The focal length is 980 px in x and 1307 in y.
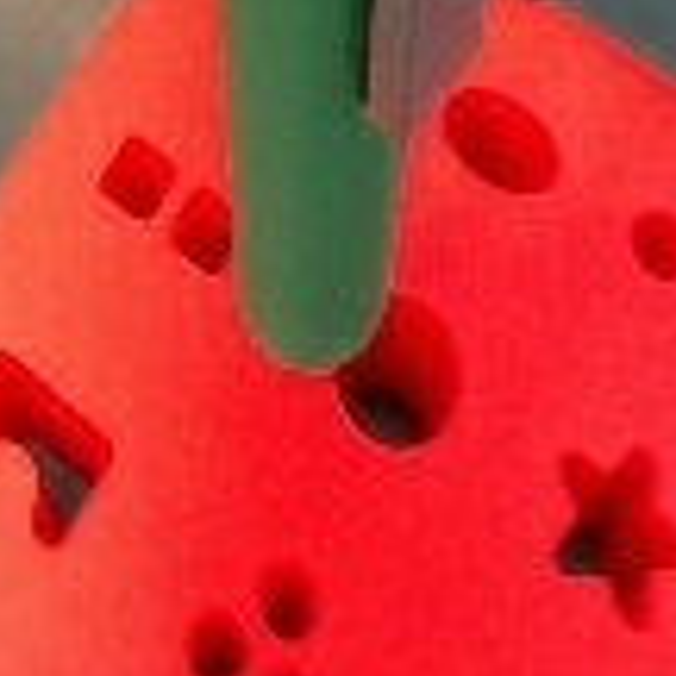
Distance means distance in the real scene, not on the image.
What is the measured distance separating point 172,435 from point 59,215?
6.1 centimetres

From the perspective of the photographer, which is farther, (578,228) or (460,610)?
(578,228)

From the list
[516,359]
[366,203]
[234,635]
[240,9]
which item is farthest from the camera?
[516,359]

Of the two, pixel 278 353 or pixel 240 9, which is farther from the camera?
pixel 278 353

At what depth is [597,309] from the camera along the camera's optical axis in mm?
286

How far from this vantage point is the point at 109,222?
0.279 m

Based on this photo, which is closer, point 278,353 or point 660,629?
point 278,353

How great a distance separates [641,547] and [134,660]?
0.456 ft

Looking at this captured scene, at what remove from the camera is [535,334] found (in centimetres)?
28.2

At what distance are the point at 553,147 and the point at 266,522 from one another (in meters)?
0.127

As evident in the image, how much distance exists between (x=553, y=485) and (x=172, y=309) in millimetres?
109

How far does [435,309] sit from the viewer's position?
281 mm

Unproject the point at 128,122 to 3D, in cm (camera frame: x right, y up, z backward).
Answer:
(-6.4, 4.9, -29.0)

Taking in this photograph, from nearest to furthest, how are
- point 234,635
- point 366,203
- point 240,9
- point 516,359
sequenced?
point 240,9
point 366,203
point 234,635
point 516,359

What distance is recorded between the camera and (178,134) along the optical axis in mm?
291

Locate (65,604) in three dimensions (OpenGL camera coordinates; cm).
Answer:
(-6.7, -4.9, -24.3)

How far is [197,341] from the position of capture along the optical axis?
269 millimetres

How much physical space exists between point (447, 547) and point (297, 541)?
3.9 cm

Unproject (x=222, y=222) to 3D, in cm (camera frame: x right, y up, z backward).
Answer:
(-3.5, 2.7, -29.3)

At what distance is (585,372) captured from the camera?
27.9cm

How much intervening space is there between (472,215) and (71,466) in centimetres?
13.2

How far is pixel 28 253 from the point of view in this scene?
10.75 inches

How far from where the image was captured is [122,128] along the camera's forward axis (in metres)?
0.289
